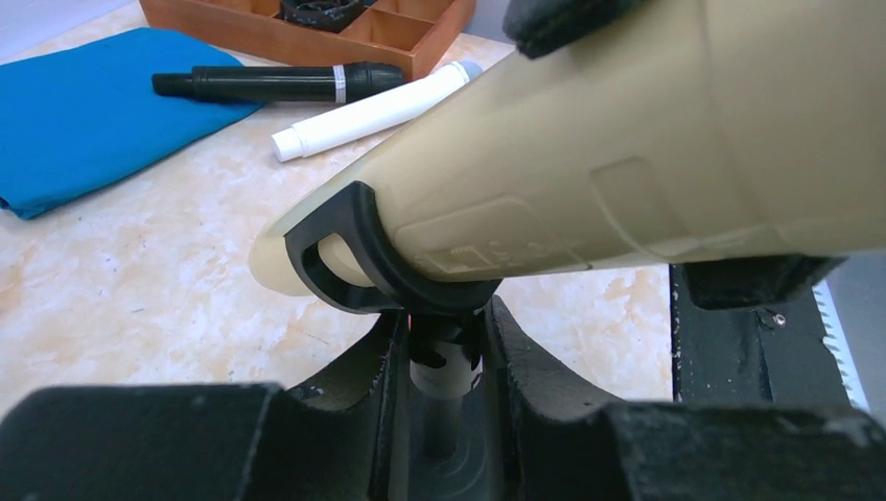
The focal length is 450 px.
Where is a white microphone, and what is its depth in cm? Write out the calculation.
Location: (379, 112)
Endpoints: (372, 96), (385, 128)
Apparent size = √((385 − 372)² + (128 − 96)²) = 35 px
True size ≈ 3.2 cm
Distance from the camera = focal length × true size ÷ apparent size = 450 × 3.2 ÷ 35 = 41.1 cm
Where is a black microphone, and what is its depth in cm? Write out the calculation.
Location: (343, 84)
Endpoints: (154, 88), (403, 81)
Apparent size = √((403 − 154)² + (88 − 81)²) = 249 px
True size ≈ 23.5 cm
Distance from the camera = focal length × true size ÷ apparent size = 450 × 23.5 ÷ 249 = 42.5 cm
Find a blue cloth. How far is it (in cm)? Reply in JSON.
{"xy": [90, 125], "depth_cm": 38.5}
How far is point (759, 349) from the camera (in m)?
0.326
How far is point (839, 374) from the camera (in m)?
0.317
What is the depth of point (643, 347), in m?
0.324
